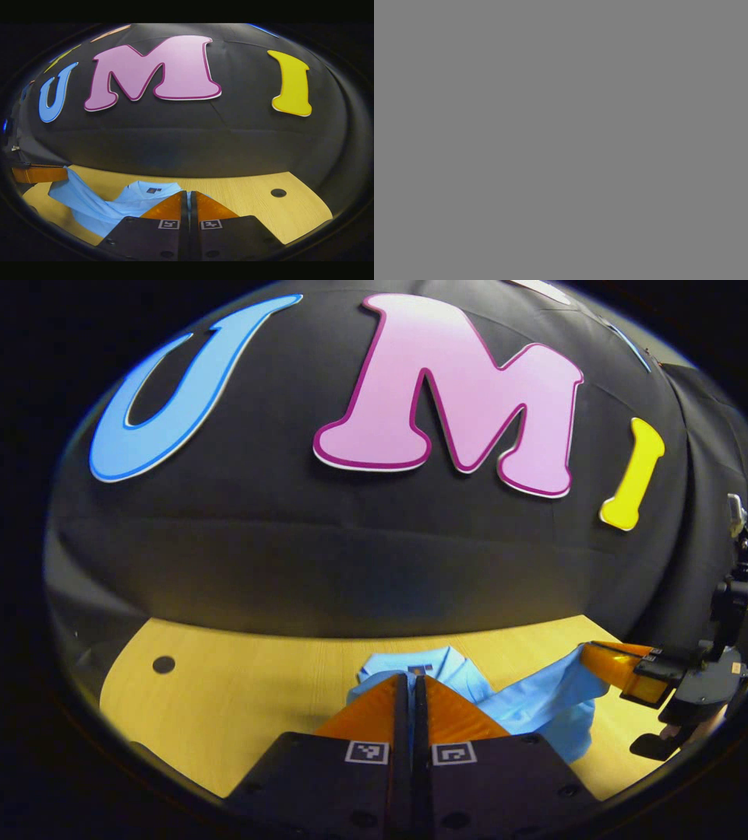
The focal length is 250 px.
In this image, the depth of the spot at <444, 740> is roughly 6.5 centimeters.
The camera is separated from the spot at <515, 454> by 24.3 centimeters.
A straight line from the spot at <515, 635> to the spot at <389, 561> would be 33.1 centimeters long.
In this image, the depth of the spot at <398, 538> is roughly 29.0 centimeters.
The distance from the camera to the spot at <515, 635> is 42.4 centimeters.
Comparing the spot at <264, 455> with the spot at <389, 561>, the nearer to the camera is the spot at <264, 455>.
